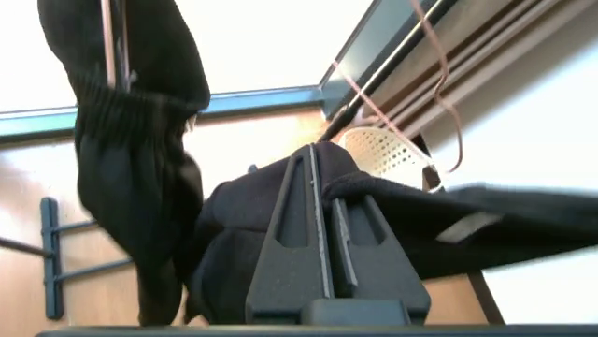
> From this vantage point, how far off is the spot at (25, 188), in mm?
I'd estimate 1054 mm.
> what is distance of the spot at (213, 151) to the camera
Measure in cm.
Maybe 131.5 cm.
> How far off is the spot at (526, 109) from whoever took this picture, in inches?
41.7 in from the camera.
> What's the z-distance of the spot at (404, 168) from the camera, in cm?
I'd say 127.5 cm.
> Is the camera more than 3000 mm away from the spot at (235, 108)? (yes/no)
No
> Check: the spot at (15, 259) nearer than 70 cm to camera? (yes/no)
No
